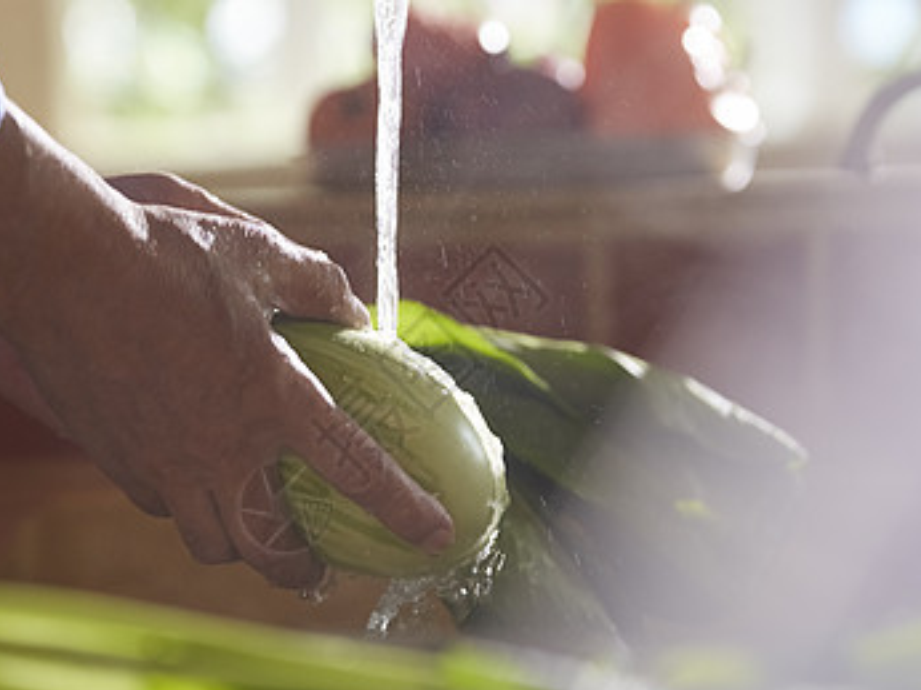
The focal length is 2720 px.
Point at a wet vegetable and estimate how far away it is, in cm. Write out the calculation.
Location: (411, 440)
Edge pixels: (342, 329), (445, 574)
Size in pixels = sqrt((445 - 342)^2 + (574 - 329)^2) = 266 px
Real size: about 10.0 cm
Depth = focal length * real size / size in pixels = 2720 * 10.0 / 266 = 102.3 cm
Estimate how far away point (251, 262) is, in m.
1.06
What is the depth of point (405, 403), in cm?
101.9
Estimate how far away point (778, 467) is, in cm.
107.8
